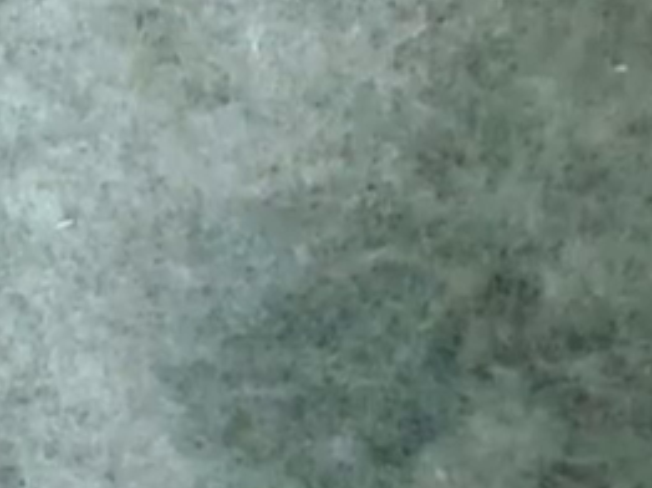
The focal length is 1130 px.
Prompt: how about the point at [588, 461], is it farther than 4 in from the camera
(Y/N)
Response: Y

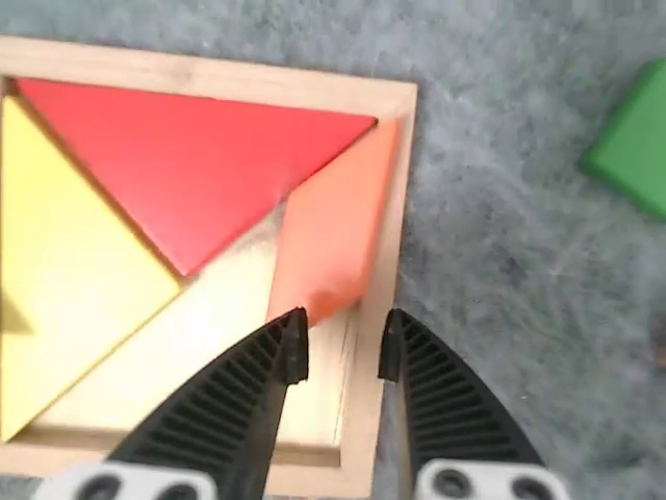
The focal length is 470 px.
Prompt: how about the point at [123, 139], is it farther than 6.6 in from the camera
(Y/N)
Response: N

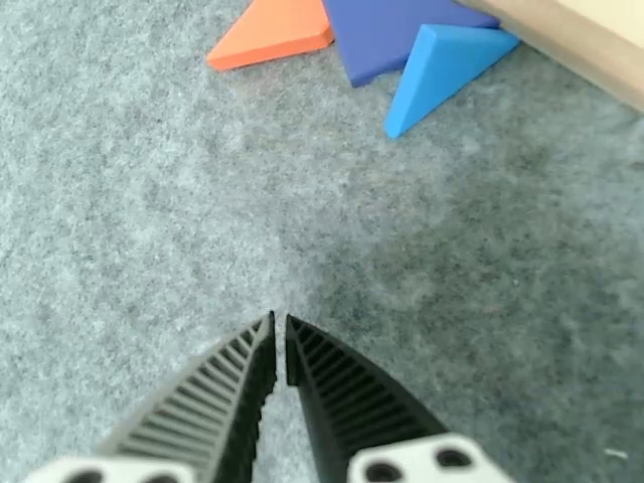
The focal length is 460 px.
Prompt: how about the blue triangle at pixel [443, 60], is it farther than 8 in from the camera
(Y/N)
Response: N

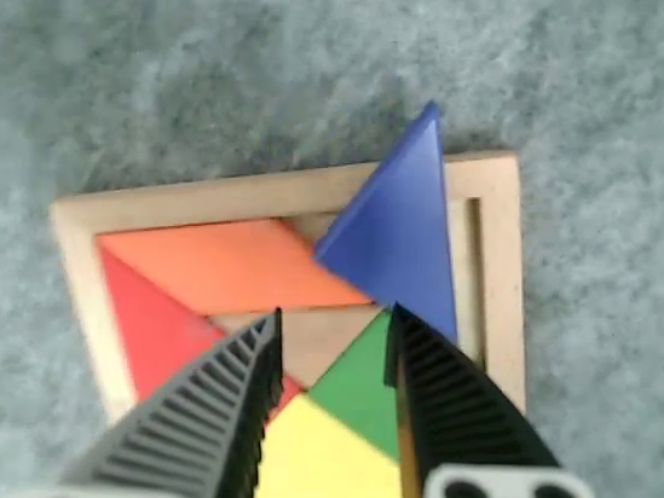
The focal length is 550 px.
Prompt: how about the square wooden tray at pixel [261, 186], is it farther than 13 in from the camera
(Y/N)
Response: N

